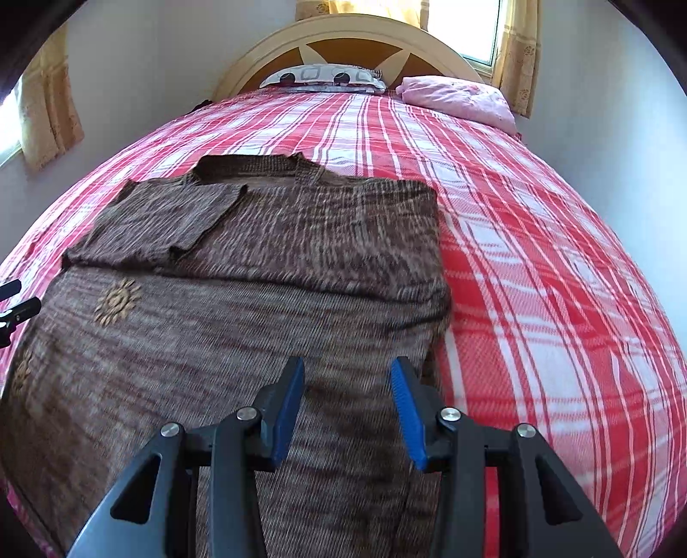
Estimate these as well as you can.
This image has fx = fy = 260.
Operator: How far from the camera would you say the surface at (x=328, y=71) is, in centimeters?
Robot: ~96.6 centimeters
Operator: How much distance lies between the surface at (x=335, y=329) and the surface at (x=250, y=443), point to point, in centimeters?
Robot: ~9.3 centimeters
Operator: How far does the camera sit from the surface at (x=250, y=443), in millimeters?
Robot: ~63 millimeters
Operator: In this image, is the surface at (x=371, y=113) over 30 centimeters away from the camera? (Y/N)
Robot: Y
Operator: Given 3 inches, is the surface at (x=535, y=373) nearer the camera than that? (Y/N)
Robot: N
